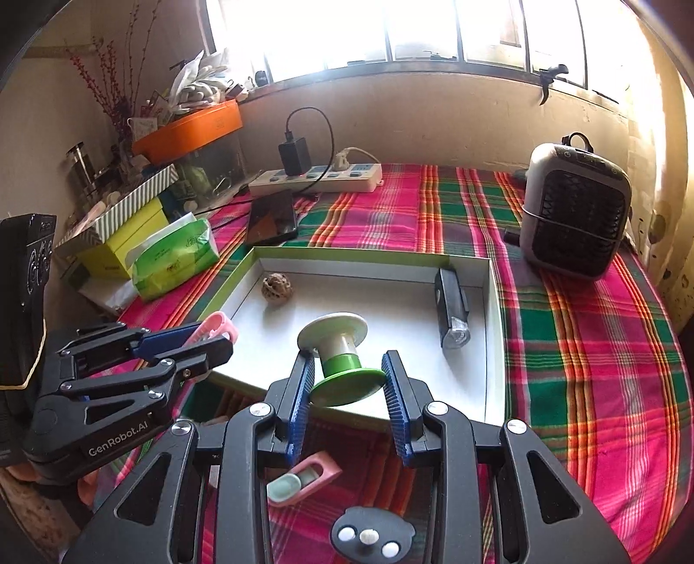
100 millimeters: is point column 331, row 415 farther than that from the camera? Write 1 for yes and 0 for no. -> 1
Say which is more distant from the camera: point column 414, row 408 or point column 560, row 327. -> Point column 560, row 327.
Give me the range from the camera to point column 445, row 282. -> About 206 millimeters.
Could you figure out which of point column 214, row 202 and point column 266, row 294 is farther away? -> Point column 214, row 202.
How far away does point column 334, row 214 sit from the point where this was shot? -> About 365 millimeters.
